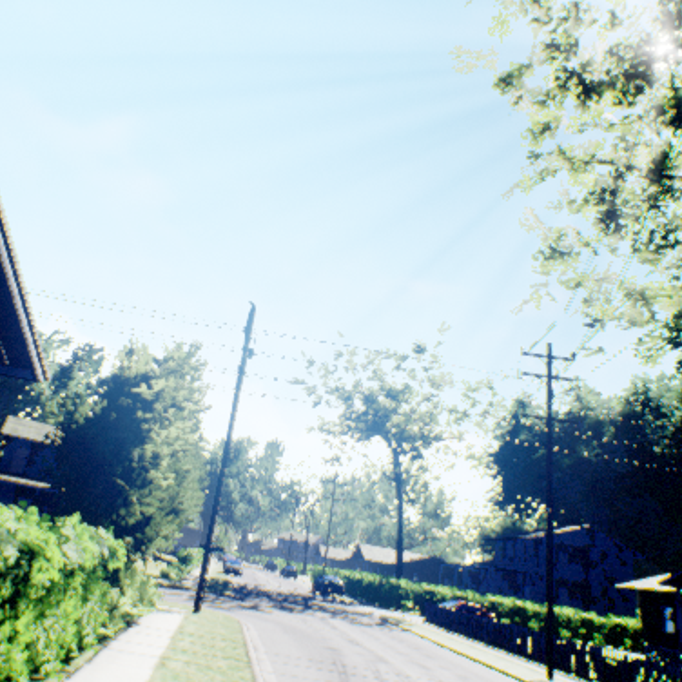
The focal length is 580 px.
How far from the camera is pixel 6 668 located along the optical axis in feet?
20.3

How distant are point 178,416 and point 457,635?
23.9 metres

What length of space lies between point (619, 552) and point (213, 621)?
194ft

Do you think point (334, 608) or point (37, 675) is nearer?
point (37, 675)

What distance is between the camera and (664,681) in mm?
18601

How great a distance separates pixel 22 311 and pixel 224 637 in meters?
11.6

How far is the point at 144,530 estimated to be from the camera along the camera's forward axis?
13.1m

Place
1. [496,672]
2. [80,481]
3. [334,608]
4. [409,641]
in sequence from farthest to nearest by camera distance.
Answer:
[334,608] > [409,641] > [496,672] > [80,481]

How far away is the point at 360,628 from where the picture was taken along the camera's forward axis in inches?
1051

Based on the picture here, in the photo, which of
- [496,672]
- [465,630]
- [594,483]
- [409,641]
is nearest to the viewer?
[496,672]

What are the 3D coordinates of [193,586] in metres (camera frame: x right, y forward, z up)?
(-8.42, 31.70, -13.71)

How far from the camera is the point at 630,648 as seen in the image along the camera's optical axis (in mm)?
50861

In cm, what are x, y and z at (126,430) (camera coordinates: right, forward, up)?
(-506, 1299, -209)

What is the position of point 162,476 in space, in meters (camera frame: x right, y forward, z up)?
(-4.06, 12.61, -3.03)

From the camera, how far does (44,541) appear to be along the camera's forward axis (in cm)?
659

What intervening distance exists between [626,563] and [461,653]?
50.0m

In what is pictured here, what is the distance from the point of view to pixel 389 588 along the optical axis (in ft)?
158

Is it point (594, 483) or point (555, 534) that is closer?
point (555, 534)

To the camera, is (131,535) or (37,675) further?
(131,535)

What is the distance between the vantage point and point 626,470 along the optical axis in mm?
84647

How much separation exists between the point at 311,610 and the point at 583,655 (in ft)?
47.0

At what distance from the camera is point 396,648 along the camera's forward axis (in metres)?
21.7

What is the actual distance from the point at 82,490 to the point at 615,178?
1892 centimetres
